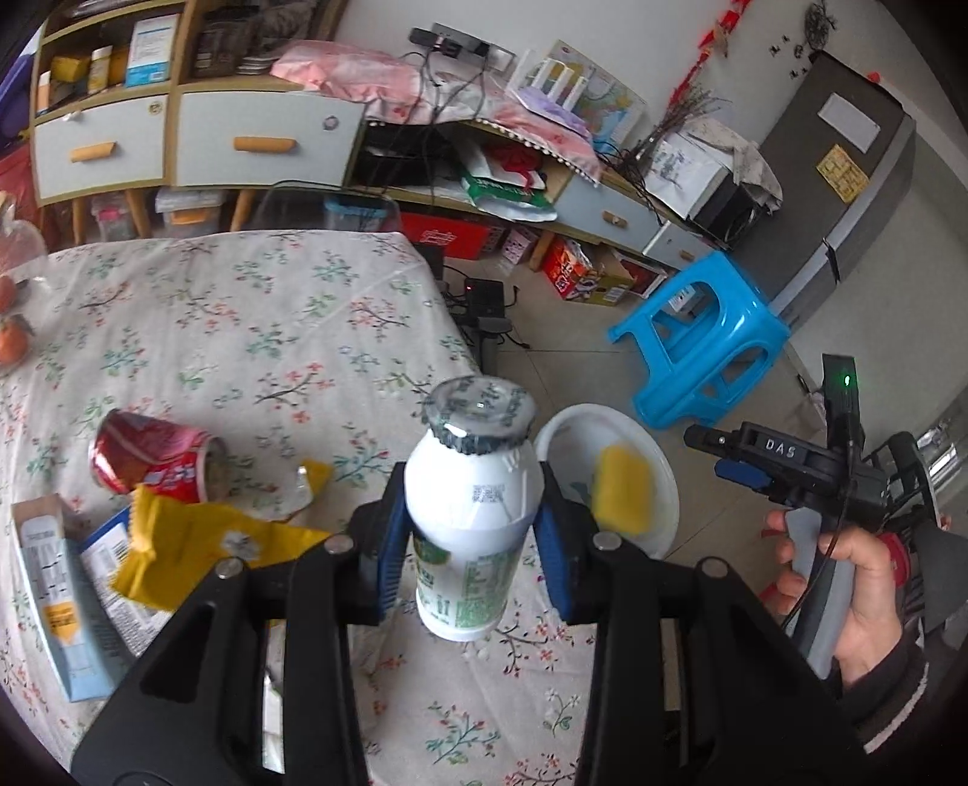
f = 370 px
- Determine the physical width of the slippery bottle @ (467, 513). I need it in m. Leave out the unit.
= 0.035
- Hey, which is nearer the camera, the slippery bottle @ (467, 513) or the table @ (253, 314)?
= slippery bottle
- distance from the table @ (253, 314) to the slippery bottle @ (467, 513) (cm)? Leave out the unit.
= 27.4
